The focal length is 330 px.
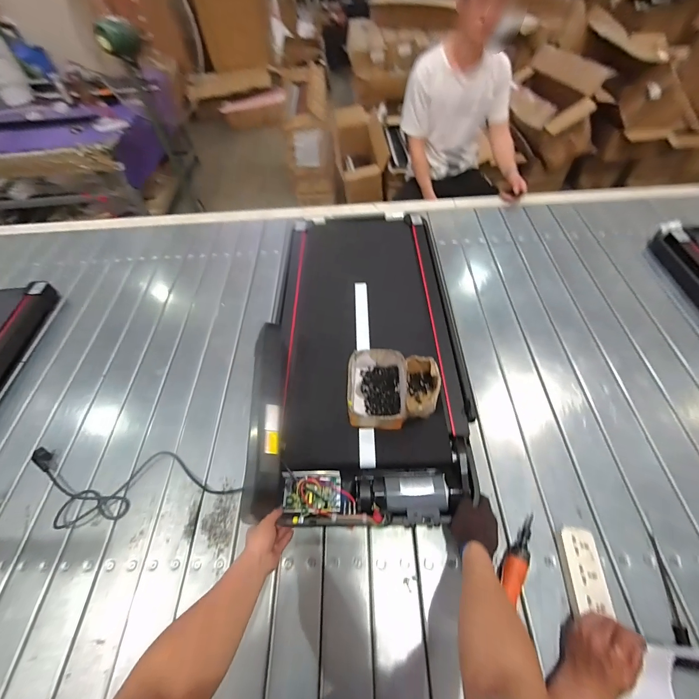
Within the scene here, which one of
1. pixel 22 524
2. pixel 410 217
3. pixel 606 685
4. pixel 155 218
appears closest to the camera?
pixel 606 685

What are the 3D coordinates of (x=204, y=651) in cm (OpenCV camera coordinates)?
(-18.3, 38.2, 41.5)

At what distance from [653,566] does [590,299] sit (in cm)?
85.5

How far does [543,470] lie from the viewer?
837 millimetres

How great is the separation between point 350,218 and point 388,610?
1305 millimetres

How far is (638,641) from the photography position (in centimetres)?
56.0

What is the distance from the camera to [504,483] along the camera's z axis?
825 mm

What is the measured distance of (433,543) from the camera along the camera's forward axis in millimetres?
741

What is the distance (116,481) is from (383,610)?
726 millimetres

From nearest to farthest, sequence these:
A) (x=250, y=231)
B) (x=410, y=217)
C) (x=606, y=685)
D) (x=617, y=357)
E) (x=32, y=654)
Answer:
(x=606, y=685), (x=32, y=654), (x=617, y=357), (x=410, y=217), (x=250, y=231)

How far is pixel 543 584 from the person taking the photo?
696mm

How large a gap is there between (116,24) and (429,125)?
1.902m

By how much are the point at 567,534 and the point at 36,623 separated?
45.28 inches

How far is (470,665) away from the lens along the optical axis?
17.75 inches

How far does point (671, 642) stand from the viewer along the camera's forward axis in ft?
2.104

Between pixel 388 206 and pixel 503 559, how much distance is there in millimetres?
1454

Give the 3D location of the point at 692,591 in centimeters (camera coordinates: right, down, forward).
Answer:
(72.3, 51.0, 69.2)

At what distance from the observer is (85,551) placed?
76.6cm

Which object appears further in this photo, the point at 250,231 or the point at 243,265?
the point at 250,231

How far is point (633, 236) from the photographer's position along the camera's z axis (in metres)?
1.320

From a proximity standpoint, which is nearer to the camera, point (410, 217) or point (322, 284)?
point (322, 284)

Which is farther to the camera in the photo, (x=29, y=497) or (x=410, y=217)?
(x=410, y=217)

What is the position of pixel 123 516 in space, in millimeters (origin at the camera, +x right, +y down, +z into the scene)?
(-555, 409, 805)
